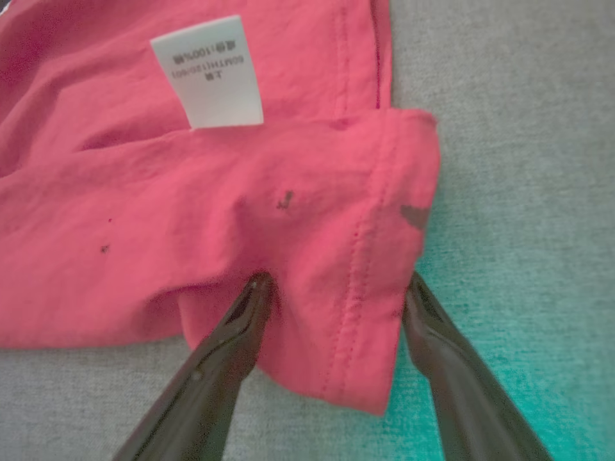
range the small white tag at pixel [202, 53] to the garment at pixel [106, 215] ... 7 centimetres
